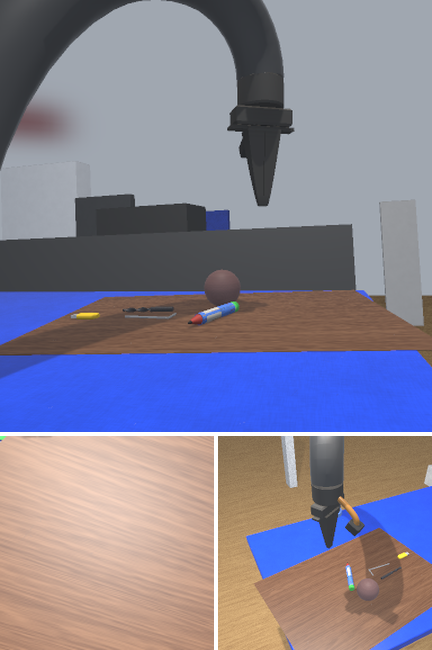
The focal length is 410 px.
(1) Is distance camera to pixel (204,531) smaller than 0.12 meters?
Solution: no
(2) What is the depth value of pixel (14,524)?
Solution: Roughly 0.283 meters.
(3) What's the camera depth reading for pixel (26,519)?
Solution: The camera is 0.282 meters from pixel (26,519).
